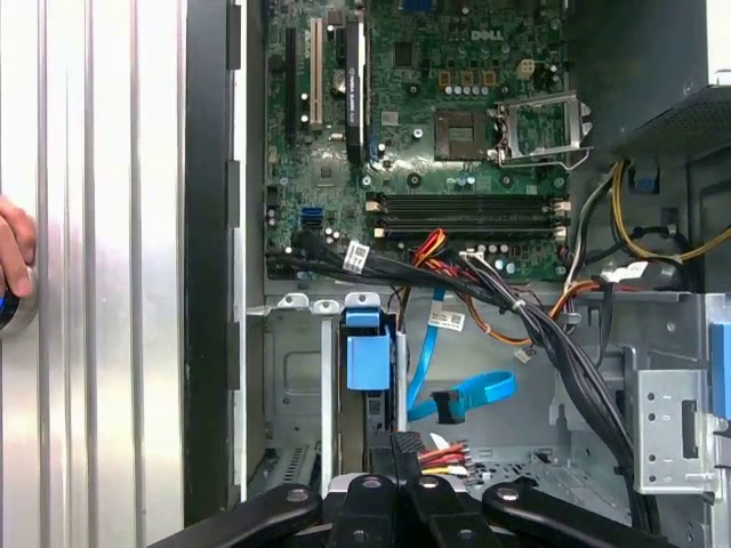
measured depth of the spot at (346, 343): 22.8 cm.
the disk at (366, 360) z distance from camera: 22.5 cm.
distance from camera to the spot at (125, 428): 38.0 cm.
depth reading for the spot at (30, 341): 38.1 cm.
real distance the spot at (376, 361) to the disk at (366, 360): 0.5 cm.
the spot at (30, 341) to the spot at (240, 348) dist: 28.2 cm.
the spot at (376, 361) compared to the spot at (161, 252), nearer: The spot at (376, 361).
